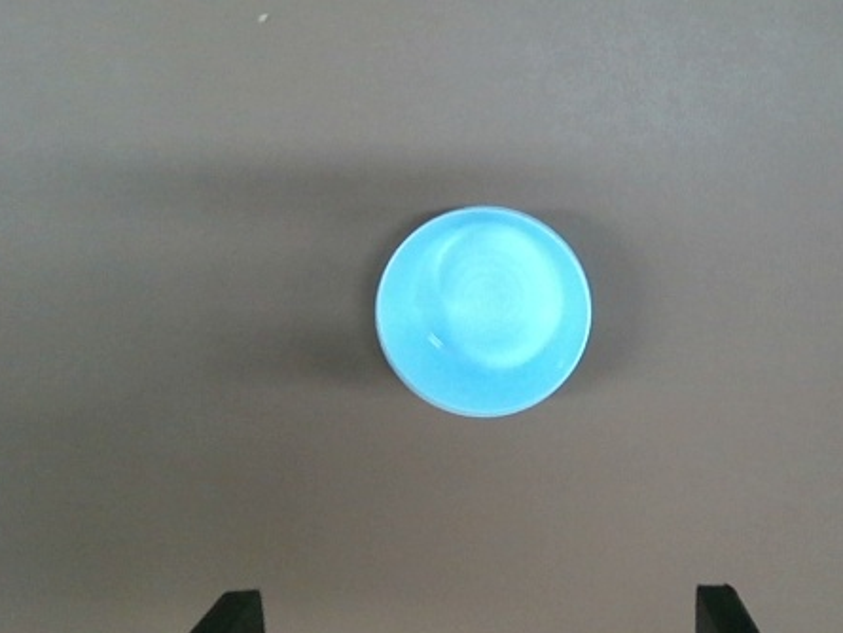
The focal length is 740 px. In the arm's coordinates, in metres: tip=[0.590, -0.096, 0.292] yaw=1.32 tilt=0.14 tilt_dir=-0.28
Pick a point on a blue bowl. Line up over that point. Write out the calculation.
Blue bowl: pixel (484, 302)
Spot straight below the gripper: (509, 305)
Offset right in the picture ~ -0.016 m
Offset up in the picture ~ 0.002 m
Picture right, in the arm's axes = (cos(yaw), sin(yaw)) = (cos(1.32), sin(1.32)) = (0.248, 0.969)
Picture up, in the arm's axes = (-sin(yaw), cos(yaw)) = (-0.969, 0.248)
Move = offset right * picture right + offset up * picture up = -0.016 * (0.248, 0.969) + 0.002 * (-0.969, 0.248) = (-0.006, -0.015) m
New position = tip + move = (0.590, -0.096) + (-0.006, -0.015) = (0.584, -0.111) m
Length of the move = sqrt((-0.006)**2 + (-0.015)**2) = 0.016 m
Lined up already (within 0.02 m)? 0.016 < 0.02, so yes
